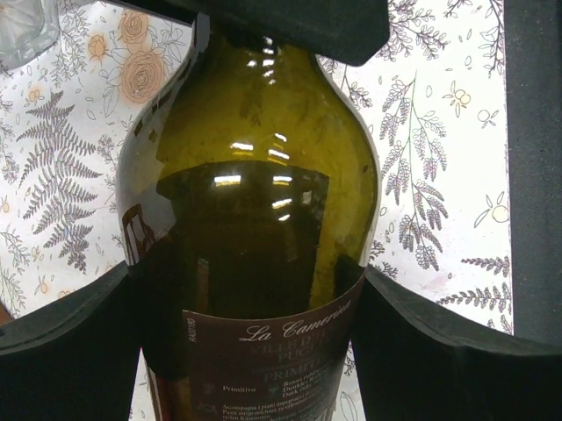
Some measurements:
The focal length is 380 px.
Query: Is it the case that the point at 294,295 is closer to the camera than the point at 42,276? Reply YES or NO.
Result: YES
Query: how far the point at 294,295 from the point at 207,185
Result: approximately 3.2 cm
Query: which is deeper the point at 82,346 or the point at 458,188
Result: the point at 458,188
